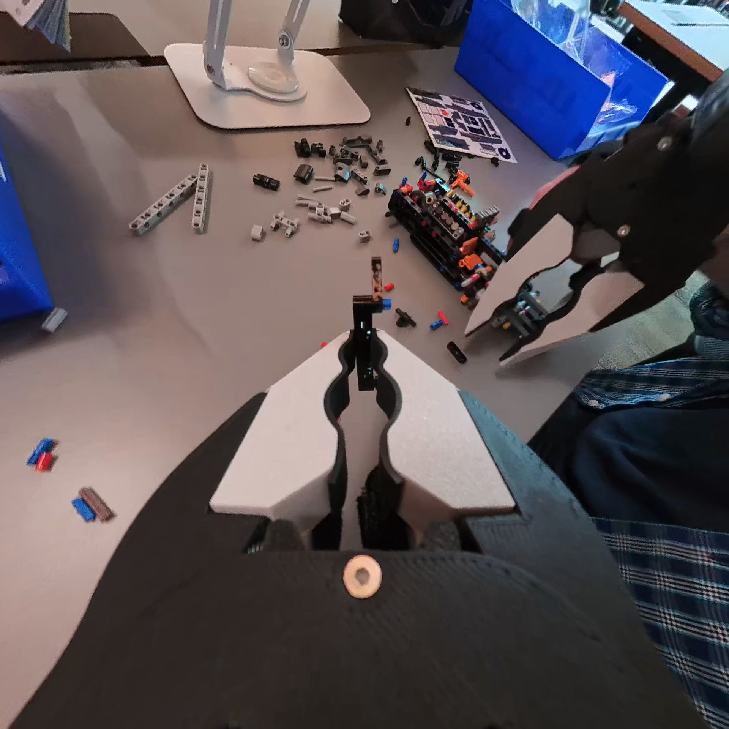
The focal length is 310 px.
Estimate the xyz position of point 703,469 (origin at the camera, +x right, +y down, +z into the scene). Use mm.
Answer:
(237, 73, 214)

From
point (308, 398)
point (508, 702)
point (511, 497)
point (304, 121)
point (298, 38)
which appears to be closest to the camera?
point (508, 702)

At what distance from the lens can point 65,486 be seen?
7.04 inches

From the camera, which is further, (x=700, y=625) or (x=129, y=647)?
(x=700, y=625)

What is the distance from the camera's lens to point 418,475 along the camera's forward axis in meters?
0.069

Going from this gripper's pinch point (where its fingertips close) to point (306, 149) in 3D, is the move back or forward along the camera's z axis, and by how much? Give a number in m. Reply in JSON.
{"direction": "forward", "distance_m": 0.201}

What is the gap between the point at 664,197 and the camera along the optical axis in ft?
0.554

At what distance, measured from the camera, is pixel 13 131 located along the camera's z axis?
0.273m

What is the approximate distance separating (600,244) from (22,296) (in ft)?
1.191

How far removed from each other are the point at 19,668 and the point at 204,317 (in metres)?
0.210

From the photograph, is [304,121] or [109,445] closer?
[109,445]

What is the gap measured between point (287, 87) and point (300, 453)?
0.492 meters

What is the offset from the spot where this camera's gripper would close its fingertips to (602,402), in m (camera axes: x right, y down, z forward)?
(0.259, 0.057, 0.181)

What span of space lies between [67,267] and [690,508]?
48.2cm

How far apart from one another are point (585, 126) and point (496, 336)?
1.314ft

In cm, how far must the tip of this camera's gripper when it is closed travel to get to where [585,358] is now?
29.6

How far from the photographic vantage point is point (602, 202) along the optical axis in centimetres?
18.1

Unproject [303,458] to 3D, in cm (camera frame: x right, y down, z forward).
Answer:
(-1.5, 2.3, 7.3)

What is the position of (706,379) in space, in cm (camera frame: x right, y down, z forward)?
(30.9, 1.4, 27.7)

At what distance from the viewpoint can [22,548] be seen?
0.536ft

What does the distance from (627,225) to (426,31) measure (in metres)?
0.656

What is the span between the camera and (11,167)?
0.258m

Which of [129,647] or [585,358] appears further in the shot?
[585,358]

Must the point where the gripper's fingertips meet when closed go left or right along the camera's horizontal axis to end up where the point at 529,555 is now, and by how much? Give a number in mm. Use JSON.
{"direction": "right", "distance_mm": 30}

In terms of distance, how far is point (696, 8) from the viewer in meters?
1.498

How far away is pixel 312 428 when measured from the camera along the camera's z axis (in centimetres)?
8.2

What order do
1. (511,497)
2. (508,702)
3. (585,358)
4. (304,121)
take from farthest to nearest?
(304,121)
(585,358)
(511,497)
(508,702)
